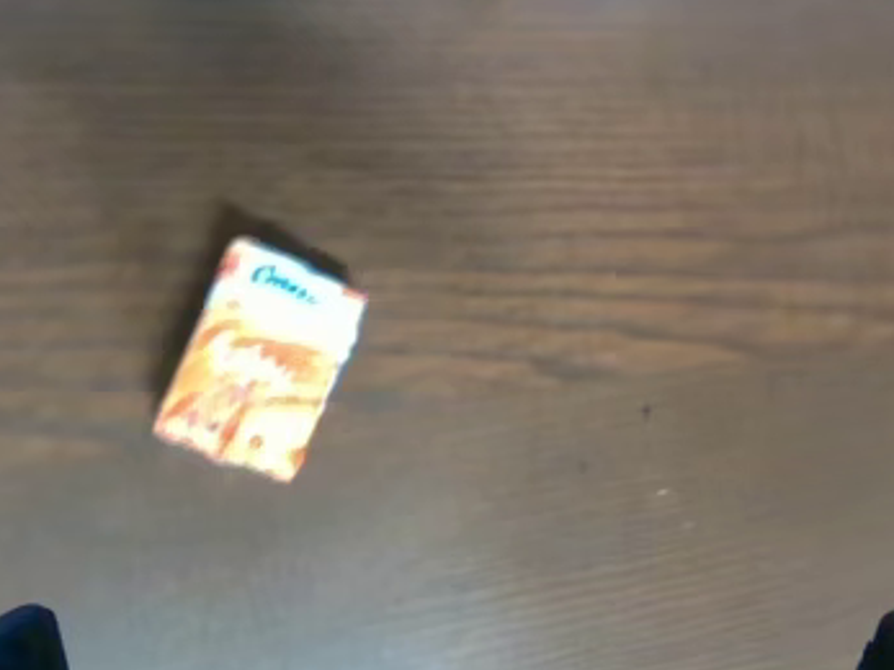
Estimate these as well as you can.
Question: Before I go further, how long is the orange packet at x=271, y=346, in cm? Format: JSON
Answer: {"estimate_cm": 7.5}

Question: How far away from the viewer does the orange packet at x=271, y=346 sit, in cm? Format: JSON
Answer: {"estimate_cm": 29.2}

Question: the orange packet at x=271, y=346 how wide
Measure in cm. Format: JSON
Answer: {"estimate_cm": 5.0}

